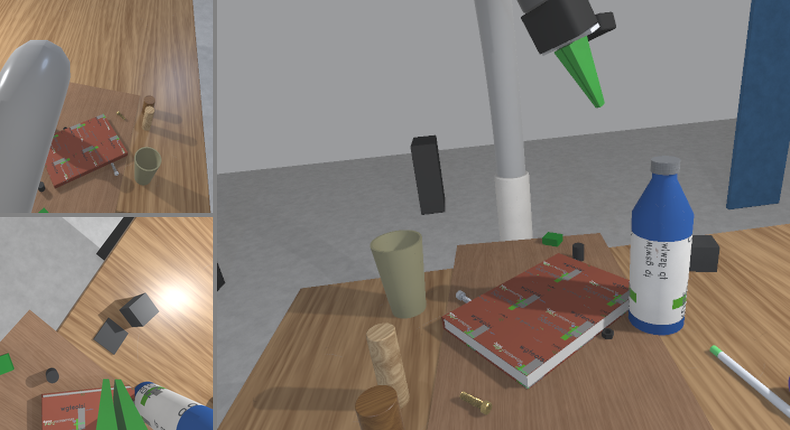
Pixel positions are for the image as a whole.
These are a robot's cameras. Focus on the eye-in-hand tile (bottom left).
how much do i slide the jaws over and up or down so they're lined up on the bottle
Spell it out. Right by ten centimetres; down by thirteen centimetres
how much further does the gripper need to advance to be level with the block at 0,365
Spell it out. Seventeen centimetres
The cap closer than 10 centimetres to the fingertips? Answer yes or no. No
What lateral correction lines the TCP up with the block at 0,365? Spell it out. Left by fifteen centimetres
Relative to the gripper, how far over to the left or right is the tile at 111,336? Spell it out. Right by two centimetres
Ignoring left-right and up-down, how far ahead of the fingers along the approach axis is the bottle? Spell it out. Thirteen centimetres
